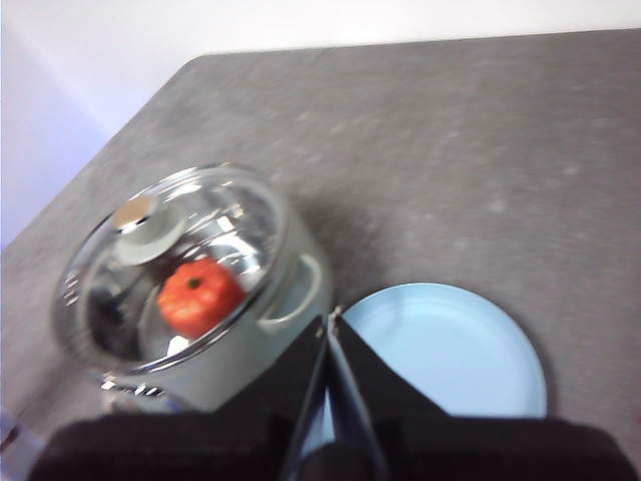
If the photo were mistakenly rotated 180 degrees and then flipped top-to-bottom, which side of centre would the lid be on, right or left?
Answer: right
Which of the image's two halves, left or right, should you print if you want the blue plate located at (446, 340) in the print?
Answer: right
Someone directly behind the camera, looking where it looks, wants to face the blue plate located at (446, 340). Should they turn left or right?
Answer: right
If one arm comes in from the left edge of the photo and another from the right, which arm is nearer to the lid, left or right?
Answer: left
